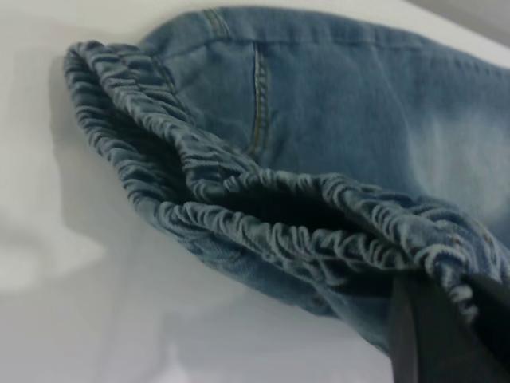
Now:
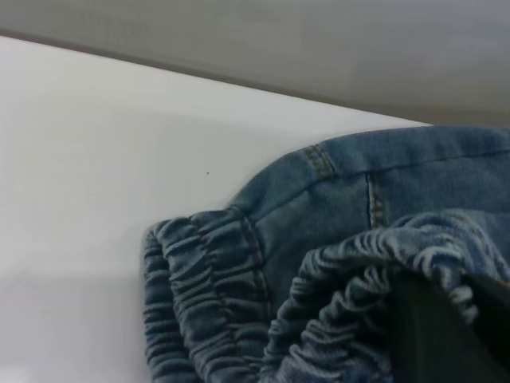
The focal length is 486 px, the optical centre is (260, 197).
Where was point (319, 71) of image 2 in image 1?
out of view
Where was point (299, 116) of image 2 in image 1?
out of view
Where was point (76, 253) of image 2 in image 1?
out of view
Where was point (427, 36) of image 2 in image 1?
out of view
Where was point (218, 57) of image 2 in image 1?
out of view
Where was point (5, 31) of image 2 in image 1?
out of view
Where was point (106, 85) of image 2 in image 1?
out of view
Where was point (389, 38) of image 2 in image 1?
out of view
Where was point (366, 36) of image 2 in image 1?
out of view
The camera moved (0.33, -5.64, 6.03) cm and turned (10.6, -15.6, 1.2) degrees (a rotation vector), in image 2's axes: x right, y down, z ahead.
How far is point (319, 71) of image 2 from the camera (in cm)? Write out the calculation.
Match in image 1: out of view, so can't triangulate
Depth by eye ≈ 32.9 cm
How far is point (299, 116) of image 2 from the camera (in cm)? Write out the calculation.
Match in image 1: out of view, so can't triangulate
Depth by eye ≈ 26.8 cm
